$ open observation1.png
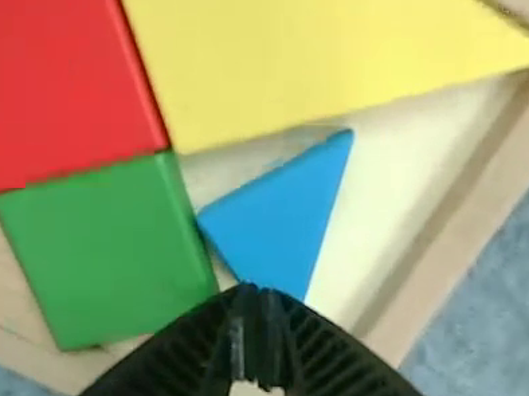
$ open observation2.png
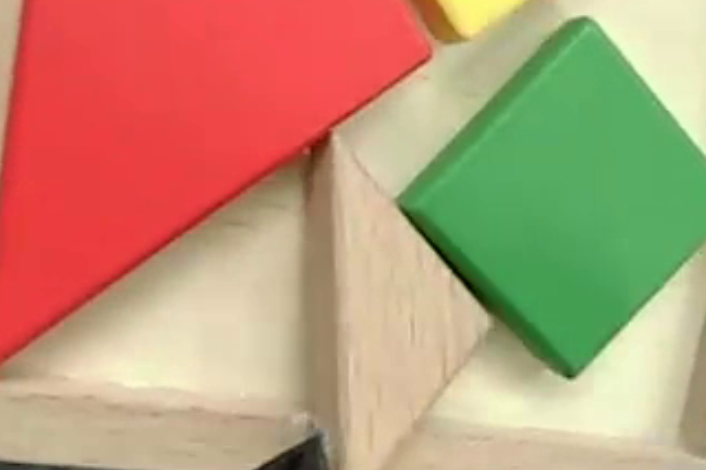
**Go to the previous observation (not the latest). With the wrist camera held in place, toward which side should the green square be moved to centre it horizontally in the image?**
right

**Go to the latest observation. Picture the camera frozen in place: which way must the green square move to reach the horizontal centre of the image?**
left

